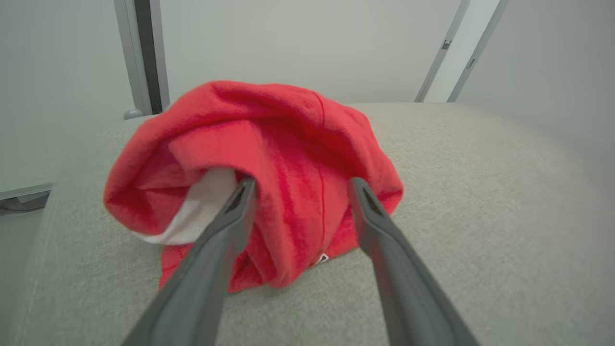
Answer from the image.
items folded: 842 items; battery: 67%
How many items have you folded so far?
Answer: 842 items
Looking at this photo, what's the depth of the spot at pixel (x=323, y=157)? (in inches)
Answer: 6 inches
Range to the spot at pixel (x=467, y=208)? (in inches)
Answer: 9 inches
How far would I have to move to get from the spot at pixel (x=334, y=309) to the spot at pixel (x=323, y=157) in a straight line? (in inches)
Answer: 4 inches
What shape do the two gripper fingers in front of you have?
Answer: They are long and narrow, tapering toward their tips.
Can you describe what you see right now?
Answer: A crumpled piece of red fabric with a white part showing lies on a light grey surface, with pale panels behind it and two dark gripper fingers in front.
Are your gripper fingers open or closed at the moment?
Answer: Open, with a gap between them
How much distance separates the camera from the spot at pixel (x=334, y=309)? (in inches)
Answer: 6 inches
